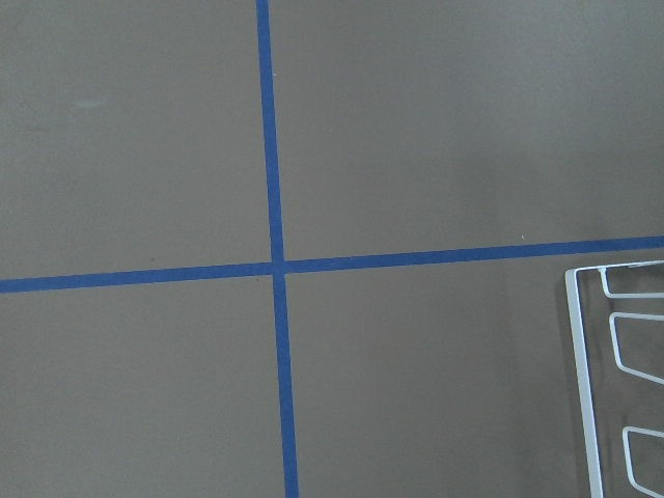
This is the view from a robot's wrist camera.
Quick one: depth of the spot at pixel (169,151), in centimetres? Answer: Around 38.9cm.
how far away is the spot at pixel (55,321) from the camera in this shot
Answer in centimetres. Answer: It's 37.0cm away.
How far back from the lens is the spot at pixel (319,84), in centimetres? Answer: Close to 40.3cm.
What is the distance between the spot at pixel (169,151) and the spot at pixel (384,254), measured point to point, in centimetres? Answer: Estimated: 19.2cm.
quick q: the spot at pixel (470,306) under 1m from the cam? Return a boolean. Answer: true
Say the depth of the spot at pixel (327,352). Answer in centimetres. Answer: 37.9cm from the camera.
